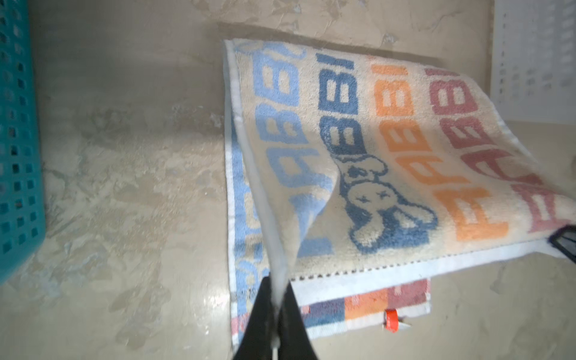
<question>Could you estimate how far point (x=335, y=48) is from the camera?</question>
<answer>21.7 centimeters</answer>
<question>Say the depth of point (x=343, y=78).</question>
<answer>19.2 centimeters</answer>
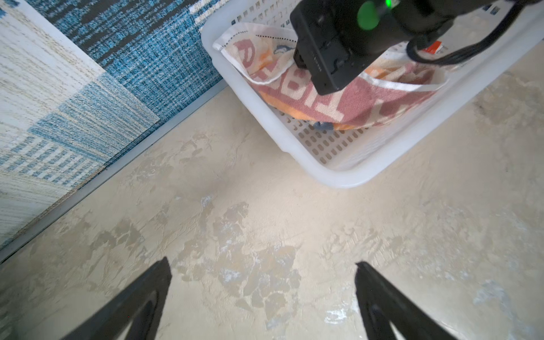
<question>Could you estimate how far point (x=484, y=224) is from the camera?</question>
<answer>21.9 centimeters</answer>
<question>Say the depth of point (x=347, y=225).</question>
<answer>24.3 centimeters</answer>
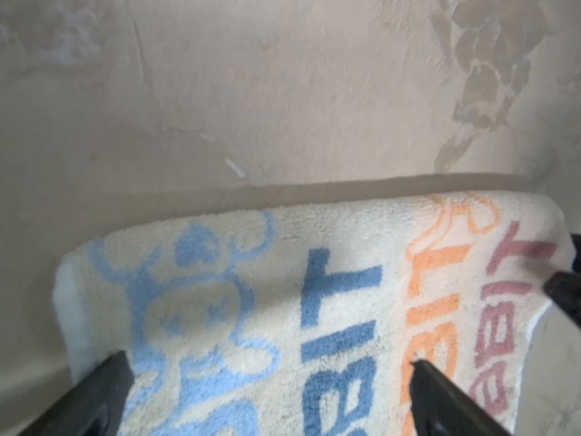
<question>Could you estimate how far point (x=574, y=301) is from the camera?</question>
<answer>17.2 centimeters</answer>
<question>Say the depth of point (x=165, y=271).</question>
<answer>9.2 centimeters</answer>
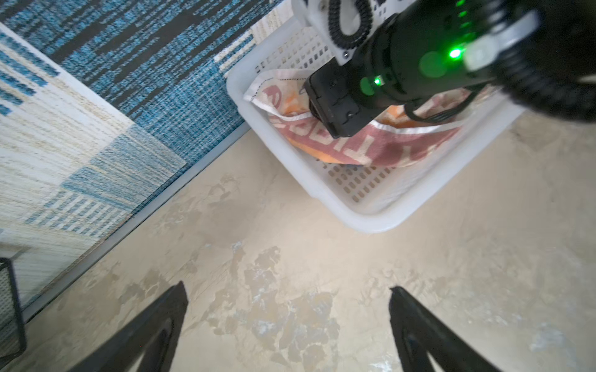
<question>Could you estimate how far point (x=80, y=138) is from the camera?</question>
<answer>27.2 centimeters</answer>
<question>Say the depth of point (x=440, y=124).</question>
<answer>20.6 centimeters</answer>
